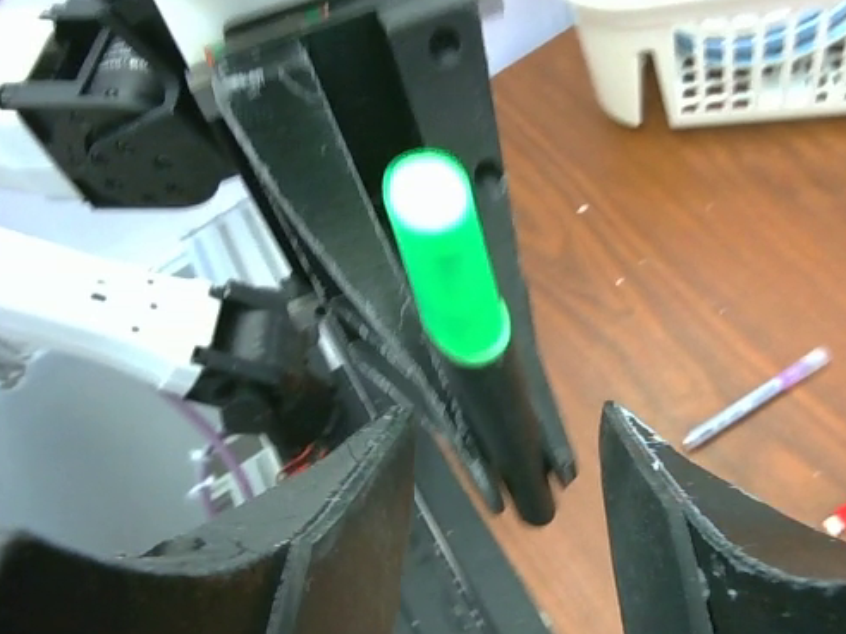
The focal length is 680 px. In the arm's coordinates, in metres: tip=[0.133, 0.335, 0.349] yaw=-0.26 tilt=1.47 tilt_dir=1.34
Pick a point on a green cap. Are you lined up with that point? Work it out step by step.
Green cap: at (425, 182)
Spot straight below the gripper: (504, 419)
Error right in the picture ~ -0.001 m
Error up in the picture ~ 0.022 m
Picture right, in the arm's axes = (cos(yaw), sin(yaw)) = (cos(-0.26), sin(-0.26)) = (0.966, -0.257)
Picture up, in the arm's axes = (-sin(yaw), cos(yaw)) = (0.257, 0.966)
Move = error right * picture right + error up * picture up = -0.001 * (0.966, -0.257) + 0.022 * (0.257, 0.966) = (0.005, 0.022) m
New position = tip + move = (0.133, 0.335) + (0.005, 0.022) = (0.138, 0.357) m
Length of the move = sqrt(0.005**2 + 0.022**2) = 0.023 m
Lined up (within 0.02 m)? 0.023 >= 0.02, so no
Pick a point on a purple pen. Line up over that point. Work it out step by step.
Purple pen: at (796, 371)
Spot straight below the gripper: (504, 419)
Error right in the picture ~ 0.126 m
Error up in the picture ~ 0.175 m
Picture right, in the arm's axes = (cos(yaw), sin(yaw)) = (cos(-0.26), sin(-0.26)) = (0.966, -0.257)
Picture up, in the arm's axes = (-sin(yaw), cos(yaw)) = (0.257, 0.966)
Move = error right * picture right + error up * picture up = 0.126 * (0.966, -0.257) + 0.175 * (0.257, 0.966) = (0.167, 0.137) m
New position = tip + move = (0.133, 0.335) + (0.167, 0.137) = (0.300, 0.472) m
Length of the move = sqrt(0.167**2 + 0.137**2) = 0.216 m
Lined up before the move (within 0.02 m)? 0.216 >= 0.02, so no
